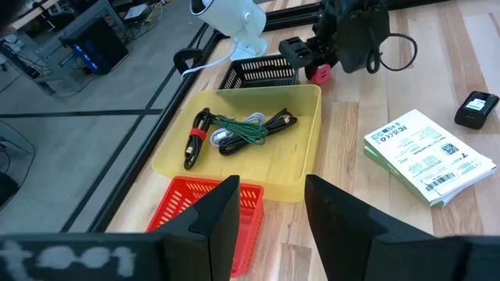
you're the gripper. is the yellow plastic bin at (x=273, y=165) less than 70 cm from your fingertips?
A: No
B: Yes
B
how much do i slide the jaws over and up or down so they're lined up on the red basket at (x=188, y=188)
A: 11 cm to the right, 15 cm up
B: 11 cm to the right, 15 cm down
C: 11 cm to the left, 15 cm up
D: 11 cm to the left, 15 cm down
D
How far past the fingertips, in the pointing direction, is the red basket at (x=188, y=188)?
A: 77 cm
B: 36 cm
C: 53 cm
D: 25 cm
D
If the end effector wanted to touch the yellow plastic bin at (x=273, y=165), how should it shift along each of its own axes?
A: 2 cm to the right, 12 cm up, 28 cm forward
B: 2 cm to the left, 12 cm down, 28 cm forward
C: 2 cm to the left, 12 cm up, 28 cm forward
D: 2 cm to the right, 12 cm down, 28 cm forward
D
